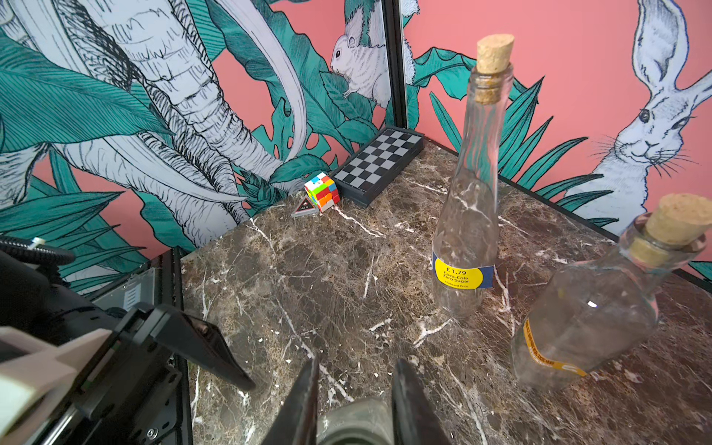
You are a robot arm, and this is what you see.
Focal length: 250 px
(1) What distance separates the orange-labelled bottle at (589, 316) from the camera?
Solution: The orange-labelled bottle at (589, 316) sits about 18.5 cm away.
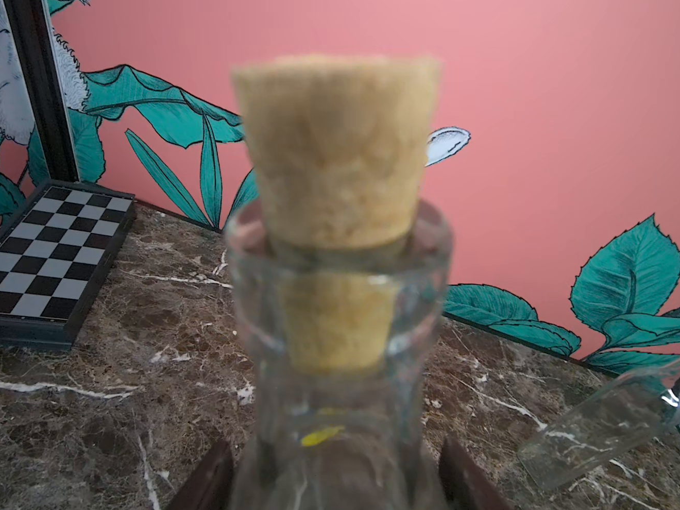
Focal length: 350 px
(2) What distance separates pixel (480, 422) from the camera?
Solution: Pixel (480, 422) sits about 48.7 cm away.
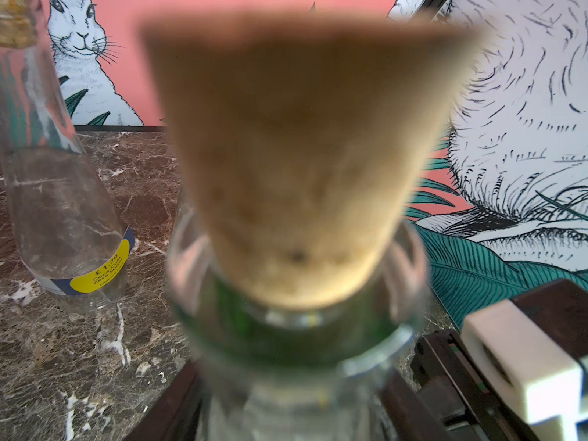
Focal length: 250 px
(3) What distance separates pixel (440, 291) from the camera?
Solution: Pixel (440, 291) sits about 69.6 cm away.
